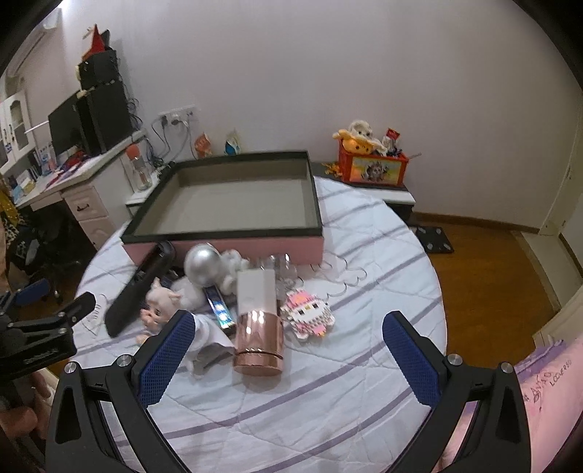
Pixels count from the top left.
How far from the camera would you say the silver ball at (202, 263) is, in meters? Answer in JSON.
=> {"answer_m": 0.229}
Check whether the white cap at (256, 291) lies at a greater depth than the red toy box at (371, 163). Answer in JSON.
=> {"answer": false}
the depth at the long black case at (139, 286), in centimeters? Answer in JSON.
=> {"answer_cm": 22.2}
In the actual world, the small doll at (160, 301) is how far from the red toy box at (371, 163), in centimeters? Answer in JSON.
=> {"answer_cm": 102.0}
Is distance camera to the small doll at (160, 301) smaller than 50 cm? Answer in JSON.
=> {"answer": true}
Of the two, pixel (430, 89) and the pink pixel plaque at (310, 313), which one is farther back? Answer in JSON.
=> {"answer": "pixel (430, 89)"}
